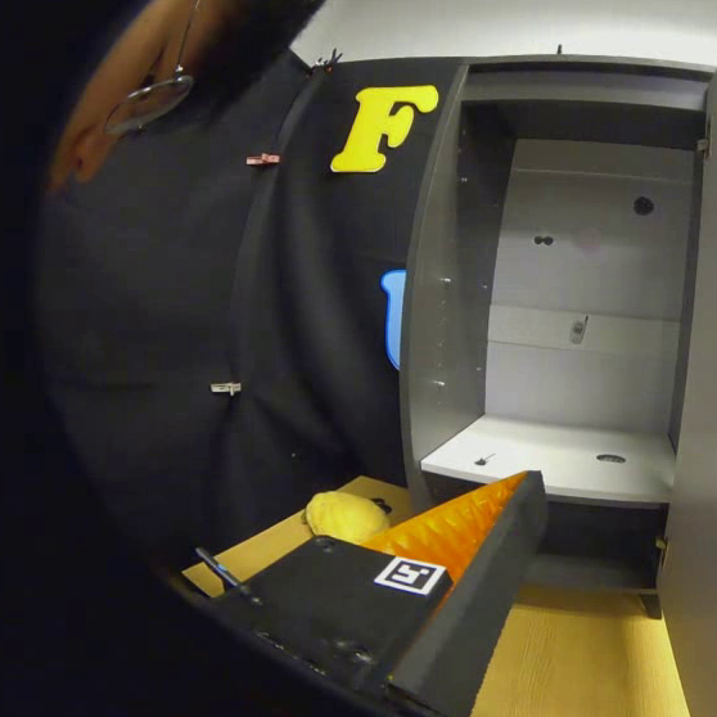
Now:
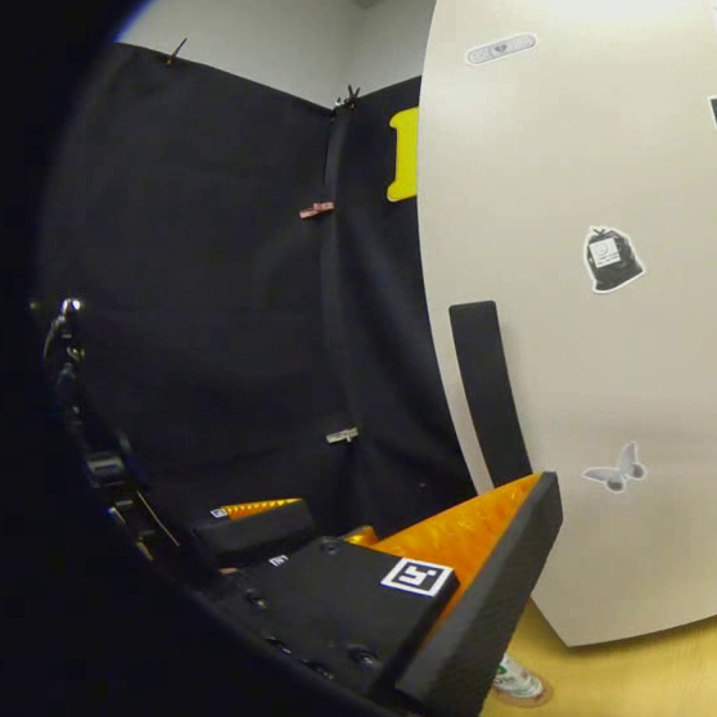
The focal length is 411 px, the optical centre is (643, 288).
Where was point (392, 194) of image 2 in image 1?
[337, 164]
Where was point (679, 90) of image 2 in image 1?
moved
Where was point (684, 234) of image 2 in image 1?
moved
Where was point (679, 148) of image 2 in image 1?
moved
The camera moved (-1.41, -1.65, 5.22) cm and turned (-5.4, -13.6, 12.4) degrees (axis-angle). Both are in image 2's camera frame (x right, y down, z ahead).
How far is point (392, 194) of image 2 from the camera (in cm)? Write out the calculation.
Match in image 1: (337, 164)
Lens distortion: too large to triangulate
Depth by eye ≈ 87.7 cm
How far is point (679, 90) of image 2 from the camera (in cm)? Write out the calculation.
Match in image 1: it moved, so can't triangulate
Depth by eye ≈ 32.4 cm
